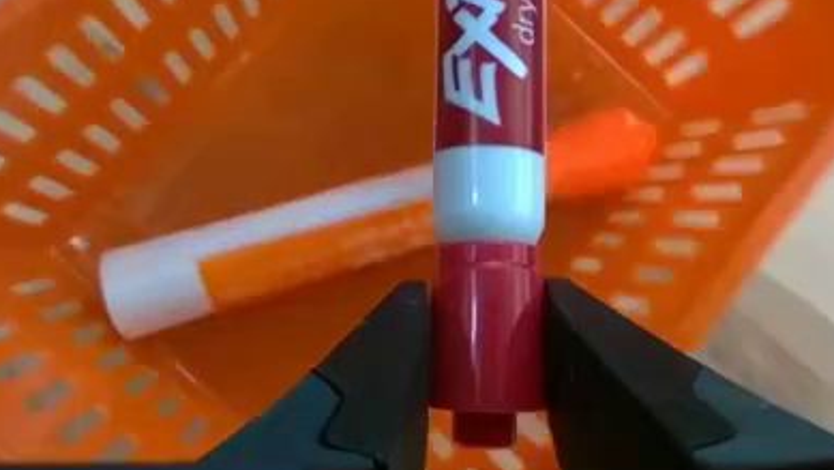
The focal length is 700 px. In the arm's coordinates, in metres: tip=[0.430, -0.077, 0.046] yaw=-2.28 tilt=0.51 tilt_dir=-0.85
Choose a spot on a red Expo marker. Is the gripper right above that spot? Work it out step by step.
Red Expo marker: at (487, 138)
Spot straight below the gripper: (497, 314)
Error right in the image ≈ -0.004 m
Error up in the image ≈ 0.026 m
Image right, in the arm's axes = (cos(yaw), sin(yaw)) = (cos(-2.28), sin(-2.28)) = (-0.651, -0.759)
Image up, in the arm's axes = (-sin(yaw), cos(yaw)) = (0.759, -0.651)
Move = error right · image right + error up · image up = -0.004 · (-0.651, -0.759) + 0.026 · (0.759, -0.651) = (0.022, -0.014) m
New position = tip + move = (0.430, -0.077) + (0.022, -0.014) = (0.452, -0.091) m
Length of the move = √(0.022² + (-0.014)²) = 0.026 m
Lined up (within 0.02 m)? 0.026 ≥ 0.02, so no
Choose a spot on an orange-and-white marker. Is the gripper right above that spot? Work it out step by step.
Orange-and-white marker: at (329, 235)
Spot straight below the gripper: (497, 314)
Error right in the image ≈ -0.029 m
Error up in the image ≈ 0.016 m
Image right, in the arm's axes = (cos(yaw), sin(yaw)) = (cos(-2.28), sin(-2.28)) = (-0.651, -0.759)
Image up, in the arm's axes = (-sin(yaw), cos(yaw)) = (0.759, -0.651)
Move = error right · image right + error up · image up = -0.029 · (-0.651, -0.759) + 0.016 · (0.759, -0.651) = (0.031, 0.012) m
New position = tip + move = (0.430, -0.077) + (0.031, 0.012) = (0.461, -0.065) m
Length of the move = √(0.031² + 0.012²) = 0.033 m
Lined up (within 0.02 m)? 0.033 ≥ 0.02, so no
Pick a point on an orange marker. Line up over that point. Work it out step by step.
Orange marker: at (371, 224)
Spot straight below the gripper: (497, 314)
Error right in the image ≈ -0.021 m
Error up in the image ≈ 0.018 m
Image right, in the arm's axes = (cos(yaw), sin(yaw)) = (cos(-2.28), sin(-2.28)) = (-0.651, -0.759)
Image up, in the arm's axes = (-sin(yaw), cos(yaw)) = (0.759, -0.651)
Move = error right · image right + error up · image up = -0.021 · (-0.651, -0.759) + 0.018 · (0.759, -0.651) = (0.027, 0.004) m
New position = tip + move = (0.430, -0.077) + (0.027, 0.004) = (0.457, -0.073) m
Length of the move = √(0.027² + 0.004²) = 0.027 m
Lined up to begin with (within 0.02 m)? 0.027 ≥ 0.02, so no
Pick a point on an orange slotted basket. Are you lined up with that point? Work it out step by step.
Orange slotted basket: at (71, 74)
Spot straight below the gripper: (497, 314)
Error right in the image ≈ -0.073 m
Error up in the image ≈ 0.041 m
Image right, in the arm's axes = (cos(yaw), sin(yaw)) = (cos(-2.28), sin(-2.28)) = (-0.651, -0.759)
Image up, in the arm's axes = (-sin(yaw), cos(yaw)) = (0.759, -0.651)
Move = error right · image right + error up · image up = -0.073 · (-0.651, -0.759) + 0.041 · (0.759, -0.651) = (0.079, 0.029) m
New position = tip + move = (0.430, -0.077) + (0.079, 0.029) = (0.509, -0.048) m
Length of the move = √(0.079² + 0.029²) = 0.084 m
Lined up (within 0.02 m)? 0.084 ≥ 0.02, so no
